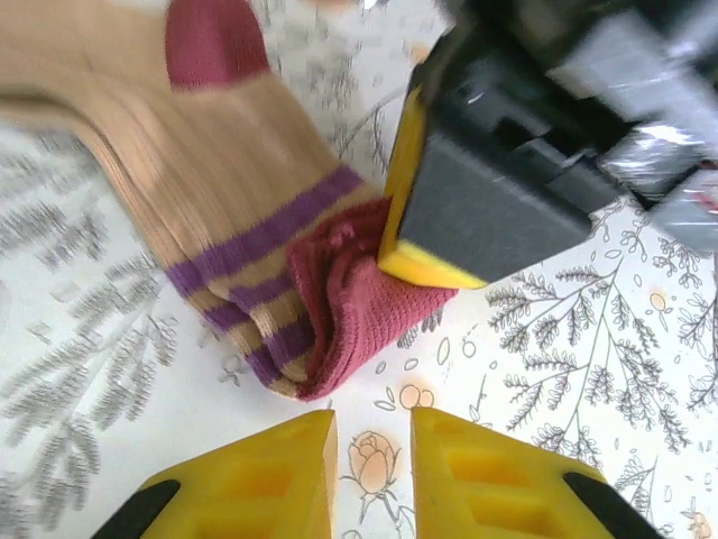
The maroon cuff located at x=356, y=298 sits 13 centimetres from the camera.
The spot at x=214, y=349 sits 15 centimetres from the camera.
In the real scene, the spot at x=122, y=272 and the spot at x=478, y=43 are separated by 13 centimetres, point to point.
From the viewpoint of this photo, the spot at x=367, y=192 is 18 centimetres away.
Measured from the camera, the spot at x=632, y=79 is 7 centimetres away.
